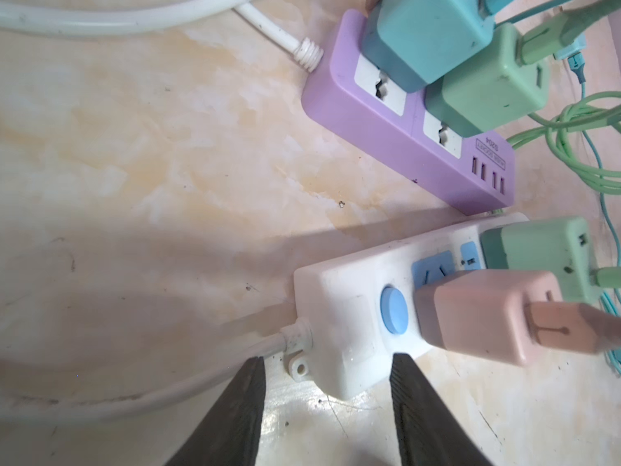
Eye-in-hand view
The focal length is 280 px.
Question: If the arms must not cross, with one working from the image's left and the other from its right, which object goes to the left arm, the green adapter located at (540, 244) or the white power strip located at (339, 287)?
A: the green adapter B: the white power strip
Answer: B

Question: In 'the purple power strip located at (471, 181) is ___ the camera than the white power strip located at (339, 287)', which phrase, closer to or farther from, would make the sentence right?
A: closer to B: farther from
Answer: B

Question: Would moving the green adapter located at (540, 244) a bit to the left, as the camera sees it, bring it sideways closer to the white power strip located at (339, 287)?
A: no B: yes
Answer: B

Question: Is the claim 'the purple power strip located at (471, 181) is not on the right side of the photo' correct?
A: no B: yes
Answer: A

